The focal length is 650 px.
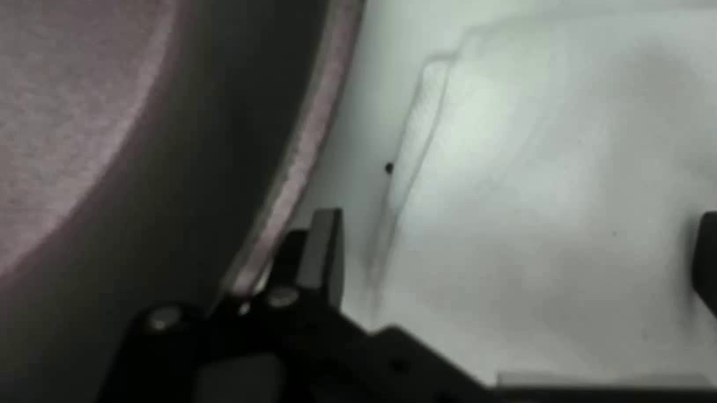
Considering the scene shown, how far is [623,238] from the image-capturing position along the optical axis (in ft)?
0.550

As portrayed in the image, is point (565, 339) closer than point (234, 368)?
No

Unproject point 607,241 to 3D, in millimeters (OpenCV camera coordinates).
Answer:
(66, 11, 168)

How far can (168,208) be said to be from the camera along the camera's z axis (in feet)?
0.520

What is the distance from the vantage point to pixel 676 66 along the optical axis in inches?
6.28

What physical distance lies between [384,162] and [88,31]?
0.083 meters

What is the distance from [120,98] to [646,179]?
0.139 metres

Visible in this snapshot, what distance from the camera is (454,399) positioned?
0.278ft

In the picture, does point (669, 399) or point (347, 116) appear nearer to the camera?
point (669, 399)

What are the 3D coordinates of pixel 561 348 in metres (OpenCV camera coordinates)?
(0.055, 0.040, 0.176)

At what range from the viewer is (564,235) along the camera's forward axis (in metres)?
0.170

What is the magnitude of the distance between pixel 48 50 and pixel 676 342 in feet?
0.587

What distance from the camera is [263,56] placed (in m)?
0.149

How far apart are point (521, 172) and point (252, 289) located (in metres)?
0.082

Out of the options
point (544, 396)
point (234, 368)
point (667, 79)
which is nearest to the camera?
point (544, 396)

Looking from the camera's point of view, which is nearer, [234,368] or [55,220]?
[234,368]

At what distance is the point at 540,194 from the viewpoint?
0.170 meters

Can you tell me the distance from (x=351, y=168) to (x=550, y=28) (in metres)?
0.065

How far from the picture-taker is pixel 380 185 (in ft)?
0.583

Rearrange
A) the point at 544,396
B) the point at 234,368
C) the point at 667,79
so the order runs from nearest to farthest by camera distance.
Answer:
1. the point at 544,396
2. the point at 234,368
3. the point at 667,79

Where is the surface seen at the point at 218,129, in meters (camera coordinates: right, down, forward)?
(-0.033, -0.017, 0.156)

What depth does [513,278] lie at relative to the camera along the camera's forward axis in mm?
174

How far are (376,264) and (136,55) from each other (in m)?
0.084
